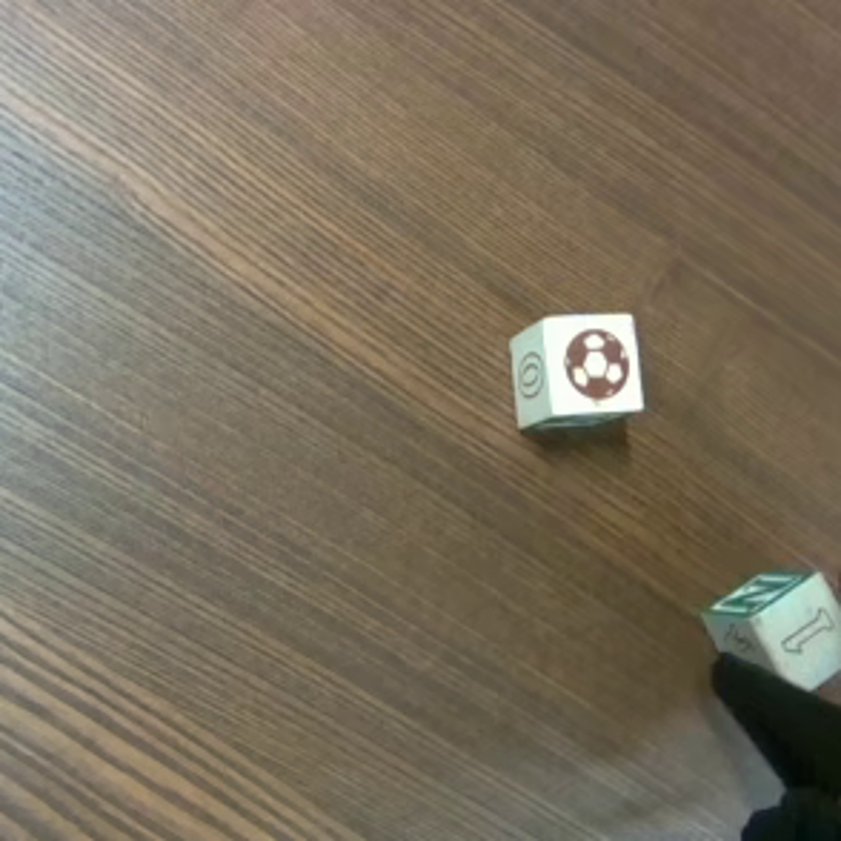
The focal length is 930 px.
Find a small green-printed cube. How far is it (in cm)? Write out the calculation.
Position in the image: (776, 625)
Opposite edges: (739, 655), (839, 605)
Size in the image = √((839 − 739)² + (655 − 605)²) = 112 px
Real size ≈ 3.4 cm
Distance = focal length × real size / size in the image = 930 × 3.4 / 112 = 28.2 cm
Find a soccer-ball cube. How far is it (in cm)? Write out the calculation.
Position in the image: (579, 387)
Opposite edges: (516, 376), (638, 363)
Size in the image = √((638 − 516)² + (376 − 363)²) = 123 px
Real size ≈ 3.6 cm
Distance = focal length × real size / size in the image = 930 × 3.6 / 123 = 27.2 cm
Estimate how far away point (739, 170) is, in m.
0.33
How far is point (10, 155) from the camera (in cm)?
28.2
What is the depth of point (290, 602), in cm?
28.8
